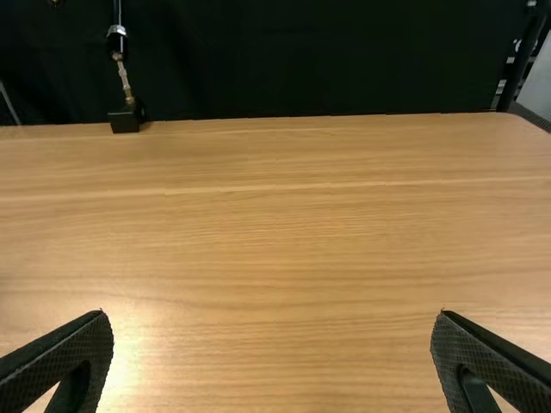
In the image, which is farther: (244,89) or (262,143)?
(244,89)

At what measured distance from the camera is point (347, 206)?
0.384 m

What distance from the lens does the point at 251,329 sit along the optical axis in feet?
0.847

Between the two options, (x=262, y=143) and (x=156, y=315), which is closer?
(x=156, y=315)

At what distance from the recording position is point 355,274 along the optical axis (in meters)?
0.300

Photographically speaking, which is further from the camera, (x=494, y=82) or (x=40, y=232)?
(x=494, y=82)

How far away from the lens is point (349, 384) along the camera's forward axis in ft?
0.730

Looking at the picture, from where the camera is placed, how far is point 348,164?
0.462 m

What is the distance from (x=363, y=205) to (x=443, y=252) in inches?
3.92

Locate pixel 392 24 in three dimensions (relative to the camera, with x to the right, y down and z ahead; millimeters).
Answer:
(258, -390, 701)

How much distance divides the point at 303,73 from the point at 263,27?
0.128 m

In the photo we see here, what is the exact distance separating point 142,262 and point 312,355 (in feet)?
0.589

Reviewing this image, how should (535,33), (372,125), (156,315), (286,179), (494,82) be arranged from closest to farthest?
(156,315)
(286,179)
(372,125)
(535,33)
(494,82)

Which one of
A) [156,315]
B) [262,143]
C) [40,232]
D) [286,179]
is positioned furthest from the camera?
[262,143]

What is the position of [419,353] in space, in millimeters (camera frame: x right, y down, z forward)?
(108, 105, 239)

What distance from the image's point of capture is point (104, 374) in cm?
9.3

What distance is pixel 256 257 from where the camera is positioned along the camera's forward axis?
0.321 metres

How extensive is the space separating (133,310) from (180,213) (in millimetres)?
131

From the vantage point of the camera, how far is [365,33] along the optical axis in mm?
709

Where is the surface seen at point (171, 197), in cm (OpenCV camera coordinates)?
(-11.9, -1.3, 40.6)

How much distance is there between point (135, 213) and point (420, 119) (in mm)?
498

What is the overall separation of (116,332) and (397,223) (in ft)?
0.938

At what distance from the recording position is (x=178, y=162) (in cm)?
47.8
